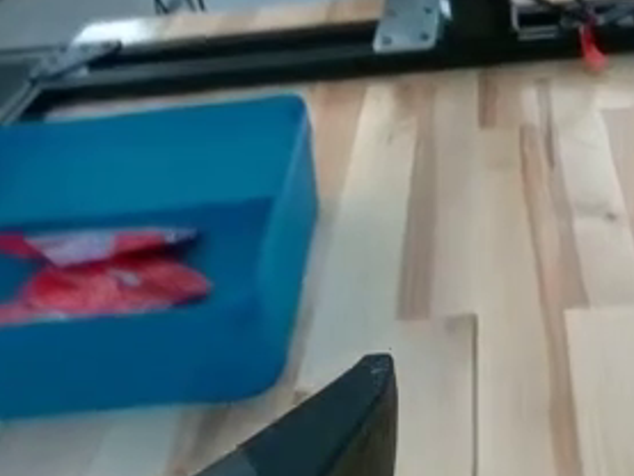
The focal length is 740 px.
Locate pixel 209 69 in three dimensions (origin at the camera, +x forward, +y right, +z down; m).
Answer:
(0.637, -0.084, -0.137)

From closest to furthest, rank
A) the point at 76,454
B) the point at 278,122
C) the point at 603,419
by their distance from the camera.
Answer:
the point at 603,419
the point at 76,454
the point at 278,122

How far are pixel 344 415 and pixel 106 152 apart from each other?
0.444 m

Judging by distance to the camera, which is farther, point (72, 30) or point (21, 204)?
point (72, 30)

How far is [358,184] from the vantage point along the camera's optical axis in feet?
1.606

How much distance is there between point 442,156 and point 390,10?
20.5 cm

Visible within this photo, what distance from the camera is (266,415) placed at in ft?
1.165

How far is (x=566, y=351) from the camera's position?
338 millimetres

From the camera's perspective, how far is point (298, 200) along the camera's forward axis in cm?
41.5

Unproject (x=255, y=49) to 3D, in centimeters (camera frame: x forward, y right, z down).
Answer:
(66.0, -4.9, -16.1)

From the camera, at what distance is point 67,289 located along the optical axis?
0.441 metres

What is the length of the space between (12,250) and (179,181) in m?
0.107

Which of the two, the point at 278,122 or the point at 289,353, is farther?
the point at 278,122

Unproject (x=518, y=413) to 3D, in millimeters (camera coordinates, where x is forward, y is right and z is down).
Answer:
(318, 89, 78)

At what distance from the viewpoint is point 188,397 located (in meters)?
0.367

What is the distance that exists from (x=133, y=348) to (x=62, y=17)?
349.2 cm

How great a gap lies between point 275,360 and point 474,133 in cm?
23.5

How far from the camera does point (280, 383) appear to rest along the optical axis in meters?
0.368

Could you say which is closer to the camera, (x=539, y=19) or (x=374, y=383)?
(x=374, y=383)

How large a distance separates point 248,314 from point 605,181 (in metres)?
0.238

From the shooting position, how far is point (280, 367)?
36.8 cm

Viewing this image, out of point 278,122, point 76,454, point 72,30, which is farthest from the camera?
point 72,30

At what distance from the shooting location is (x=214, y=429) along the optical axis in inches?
14.05
